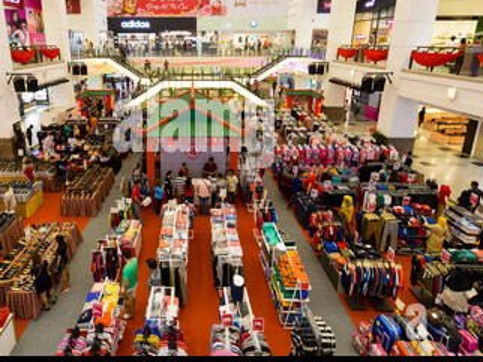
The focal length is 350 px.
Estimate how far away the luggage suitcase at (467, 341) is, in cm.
510.2
